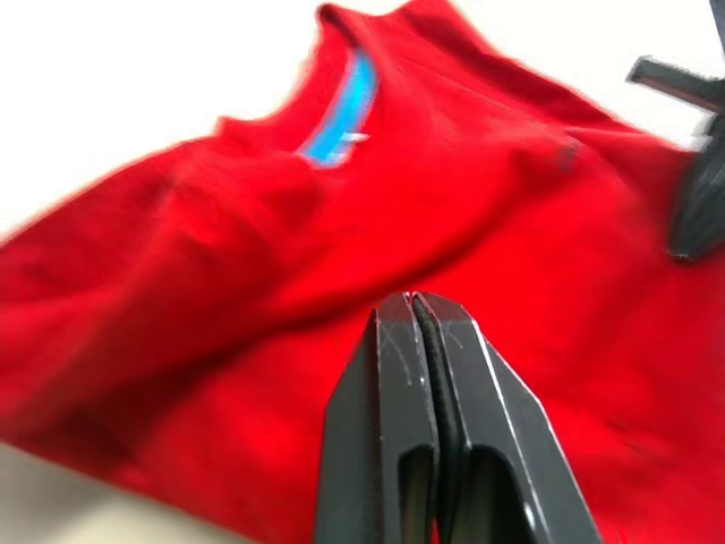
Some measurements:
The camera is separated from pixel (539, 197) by 18.7 cm.
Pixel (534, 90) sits 23.8 cm from the camera.
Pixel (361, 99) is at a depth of 21.1 cm.
